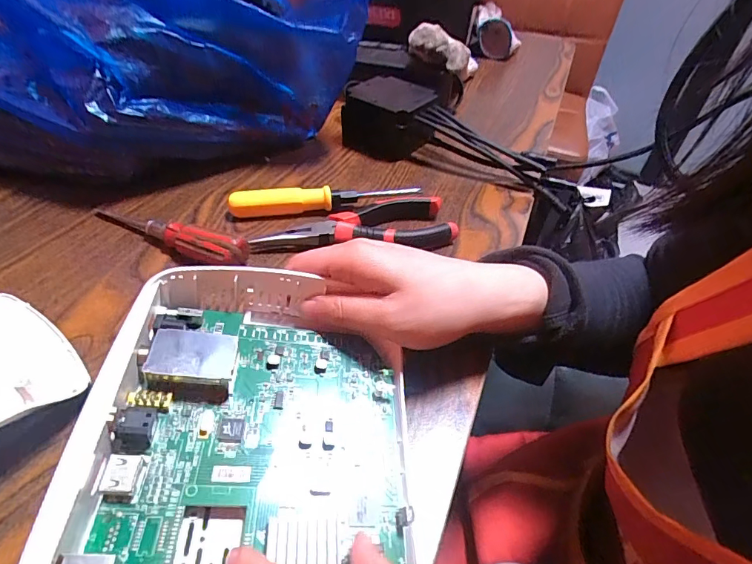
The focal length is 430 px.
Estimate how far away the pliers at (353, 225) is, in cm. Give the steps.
Edge pixels: (248, 240), (456, 238)
Physical size across the line of sight ≈ 16.2 cm
Size in the image = √((456 − 248)² + (240 − 238)²) = 208 px
Depth = focal length × physical size / size in the image = 430 × 16.2 / 208 = 33.5 cm
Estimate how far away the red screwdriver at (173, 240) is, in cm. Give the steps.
Edge pixels: (95, 215), (249, 253)
Physical size across the line of sight ≈ 11.4 cm
Size in the image = √((249 − 95)² + (253 − 215)²) = 159 px
Depth = focal length × physical size / size in the image = 430 × 11.4 / 159 = 30.8 cm
